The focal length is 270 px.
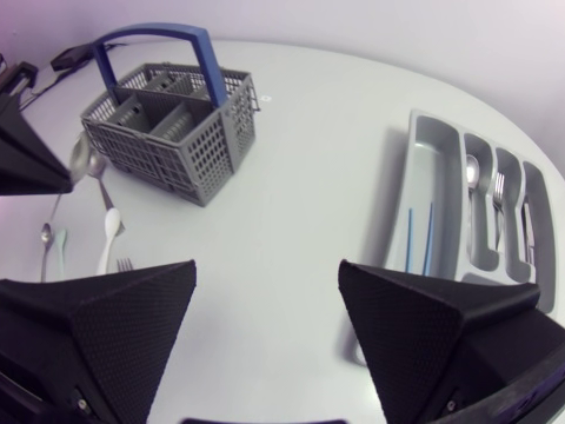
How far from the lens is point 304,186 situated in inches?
13.98

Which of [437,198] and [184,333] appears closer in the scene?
[184,333]

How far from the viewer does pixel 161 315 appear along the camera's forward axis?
7.5cm

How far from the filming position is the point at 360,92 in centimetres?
47.6

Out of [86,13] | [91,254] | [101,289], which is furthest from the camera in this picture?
[86,13]

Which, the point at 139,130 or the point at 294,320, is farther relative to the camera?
the point at 139,130

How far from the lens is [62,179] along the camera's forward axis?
135mm

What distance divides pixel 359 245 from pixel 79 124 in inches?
25.10

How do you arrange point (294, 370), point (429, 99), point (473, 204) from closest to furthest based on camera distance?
point (294, 370)
point (473, 204)
point (429, 99)

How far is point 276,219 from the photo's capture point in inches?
12.96

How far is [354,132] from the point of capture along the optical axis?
1.351 feet

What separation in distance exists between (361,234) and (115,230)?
322 millimetres

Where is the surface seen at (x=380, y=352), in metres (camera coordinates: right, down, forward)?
(0.031, 0.045, 0.072)

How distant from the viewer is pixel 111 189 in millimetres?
362

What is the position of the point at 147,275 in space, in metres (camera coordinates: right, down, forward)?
(-0.040, 0.019, 0.071)

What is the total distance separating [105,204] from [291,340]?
327 mm

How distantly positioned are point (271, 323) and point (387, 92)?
18.80 inches

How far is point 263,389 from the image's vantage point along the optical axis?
22.5cm

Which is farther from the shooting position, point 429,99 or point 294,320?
point 429,99

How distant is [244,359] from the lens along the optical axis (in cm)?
24.2

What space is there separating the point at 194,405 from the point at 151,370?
0.217 m

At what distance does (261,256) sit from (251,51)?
0.541 meters

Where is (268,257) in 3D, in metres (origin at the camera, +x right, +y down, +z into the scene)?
(-0.015, 0.052, 0.303)
